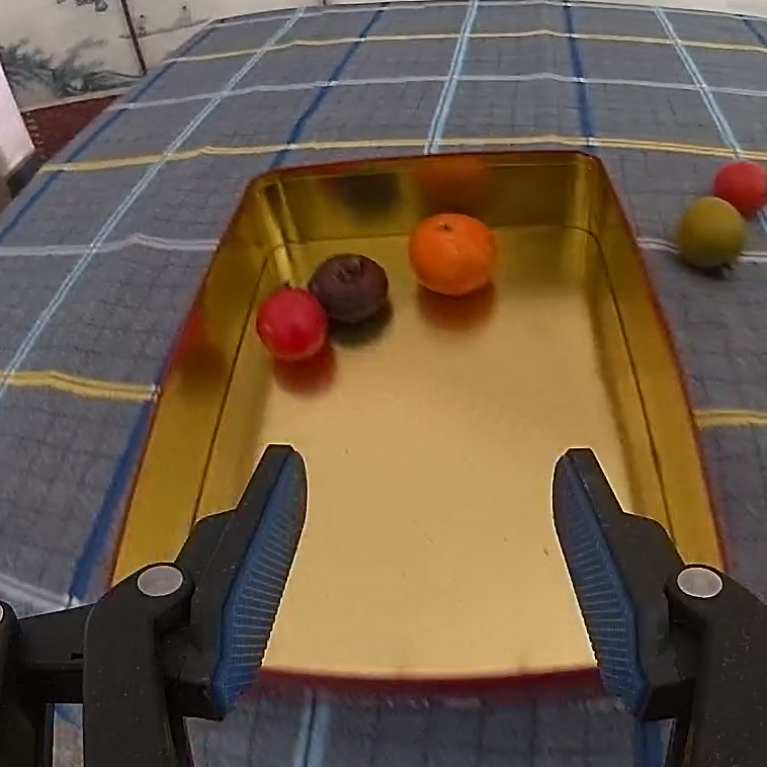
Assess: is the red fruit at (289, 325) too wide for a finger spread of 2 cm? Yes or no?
yes
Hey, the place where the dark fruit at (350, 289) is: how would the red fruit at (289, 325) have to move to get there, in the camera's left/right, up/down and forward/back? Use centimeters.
right 2.4 cm, then up 1.5 cm, then forward 1.8 cm
